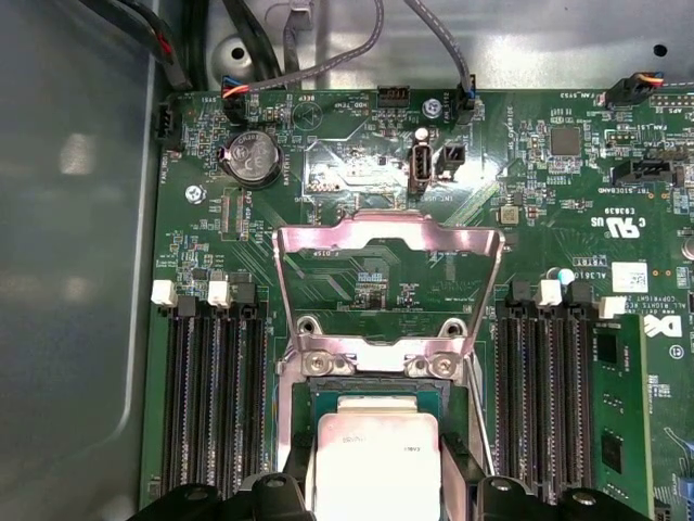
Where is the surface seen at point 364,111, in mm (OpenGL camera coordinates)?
(8, 62, -173)

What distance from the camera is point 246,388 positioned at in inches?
6.36

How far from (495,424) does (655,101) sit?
0.141m

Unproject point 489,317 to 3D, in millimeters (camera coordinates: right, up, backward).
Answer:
(54, -19, -161)

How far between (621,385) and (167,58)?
0.197 meters

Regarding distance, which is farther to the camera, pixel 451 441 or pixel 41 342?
pixel 451 441

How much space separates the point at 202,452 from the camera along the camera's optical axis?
16.0 cm

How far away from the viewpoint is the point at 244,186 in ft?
0.562

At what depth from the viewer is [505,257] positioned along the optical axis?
16.4 centimetres

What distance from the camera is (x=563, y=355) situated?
0.155 meters

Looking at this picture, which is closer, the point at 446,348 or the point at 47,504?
the point at 47,504

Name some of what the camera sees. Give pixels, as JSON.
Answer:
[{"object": "green motherboard", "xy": [267, 250]}]

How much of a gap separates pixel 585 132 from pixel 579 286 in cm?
6.5

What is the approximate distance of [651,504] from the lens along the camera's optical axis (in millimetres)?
123

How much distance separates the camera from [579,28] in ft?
0.609

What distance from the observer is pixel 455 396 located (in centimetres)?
15.8

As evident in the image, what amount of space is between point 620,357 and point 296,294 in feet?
0.371

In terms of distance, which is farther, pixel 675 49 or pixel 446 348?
pixel 675 49
